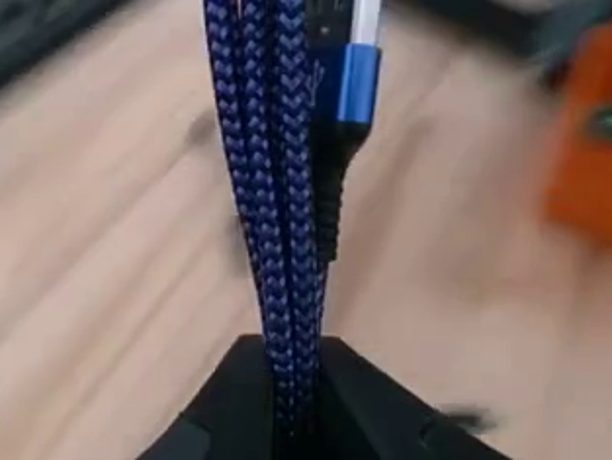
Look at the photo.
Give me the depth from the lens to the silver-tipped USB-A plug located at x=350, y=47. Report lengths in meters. Roughly 0.088 m.
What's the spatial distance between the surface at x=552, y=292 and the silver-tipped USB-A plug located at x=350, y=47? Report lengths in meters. Roughly 0.350 m.
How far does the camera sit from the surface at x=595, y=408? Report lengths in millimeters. Roughly 353 mm.
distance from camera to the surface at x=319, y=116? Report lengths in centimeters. Roughly 8.9 cm.
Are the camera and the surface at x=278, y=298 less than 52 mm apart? No.
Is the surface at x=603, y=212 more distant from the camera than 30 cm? Yes.
